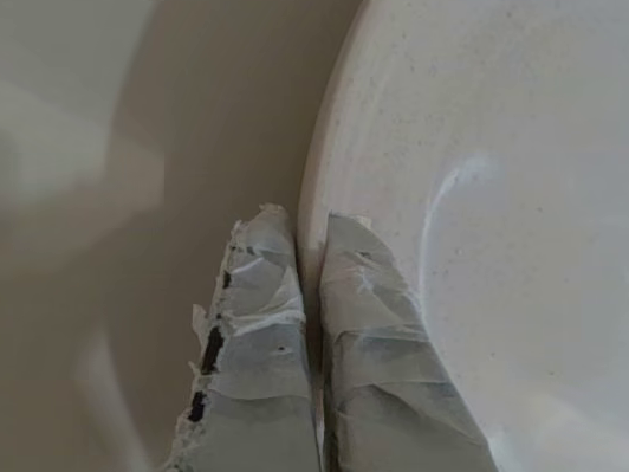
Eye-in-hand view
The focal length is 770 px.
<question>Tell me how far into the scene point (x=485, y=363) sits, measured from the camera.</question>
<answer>Around 18.0 cm.</answer>
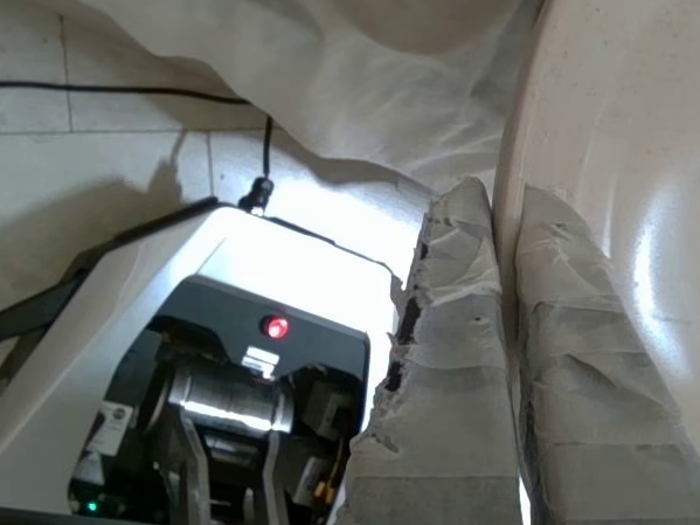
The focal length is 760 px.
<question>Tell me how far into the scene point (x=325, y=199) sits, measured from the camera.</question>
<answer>Around 119.0 cm.</answer>
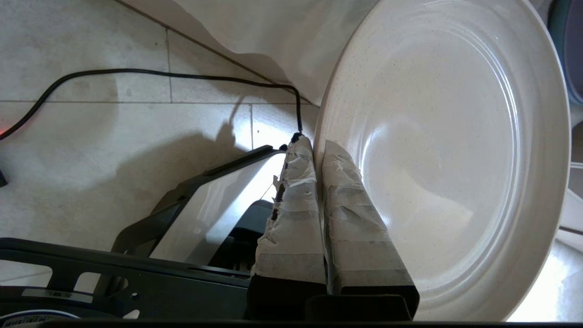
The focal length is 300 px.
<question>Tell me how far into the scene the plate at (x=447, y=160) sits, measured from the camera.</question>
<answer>Around 17.9 cm.</answer>
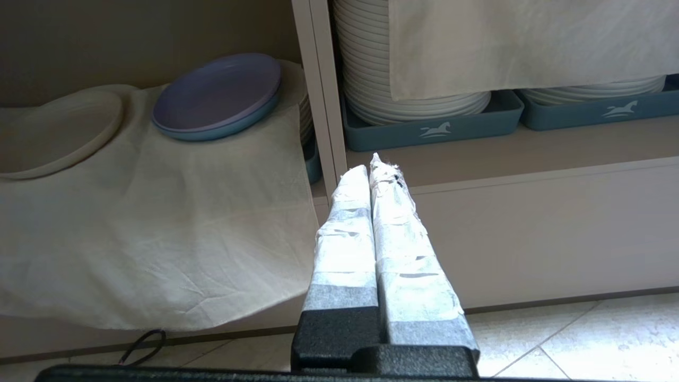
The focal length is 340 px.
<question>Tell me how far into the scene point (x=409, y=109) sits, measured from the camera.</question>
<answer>Around 46.5 cm.</answer>
